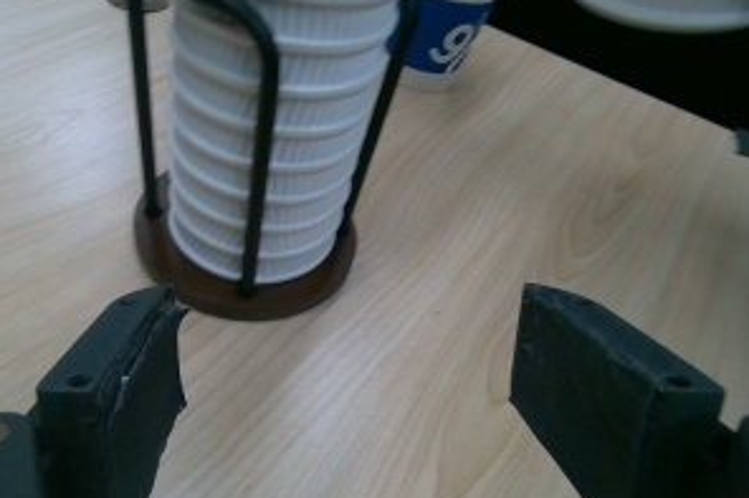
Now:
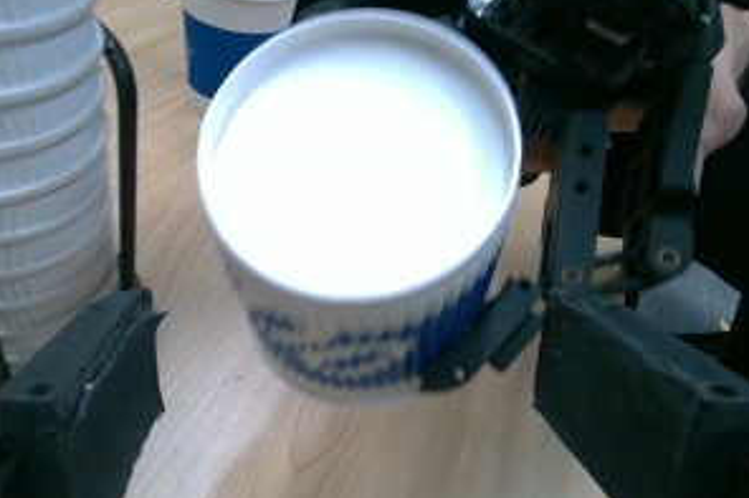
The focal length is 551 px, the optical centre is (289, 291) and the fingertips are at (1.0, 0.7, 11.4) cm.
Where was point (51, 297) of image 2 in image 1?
[302, 228]
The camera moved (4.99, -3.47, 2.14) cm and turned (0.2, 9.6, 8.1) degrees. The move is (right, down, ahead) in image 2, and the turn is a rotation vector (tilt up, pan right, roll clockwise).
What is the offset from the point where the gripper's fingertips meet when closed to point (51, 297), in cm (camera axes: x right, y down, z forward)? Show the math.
Match in image 1: (302, 228)
Lens distortion: small
Without the rotation = (302, 228) rotated by (-0.2, -9.6, -8.1) degrees = (200, 235)
Parallax in x = 200 − 51 = 149 px
Pixels from centre = 200 − 289 = -89 px
Depth = (focal length × move right − pixels from centre × move ahead) ÷ parallax = (551 × 4.99 − (-89) × 2.14) ÷ 149 = (2749.49 − (-190.46)) ÷ 149 = 2939.95 ÷ 149 = 19.7 cm
Right of the camera = (x − centre x) × depth ÷ focal length = (51 − 289) × 19.7 ÷ 551 = -8.5 cm
Down from the camera = (y − centre y) × depth ÷ focal length = (297 − 291) × 19.7 ÷ 551 = 0.2 cm
Offset = (right, down, depth) − fingertips = (-8.5, 0.2, 19.7) − (1.0, 0.7, 11.4) = (-9.5, -0.5, 8.3) cm
Between the fingers? no
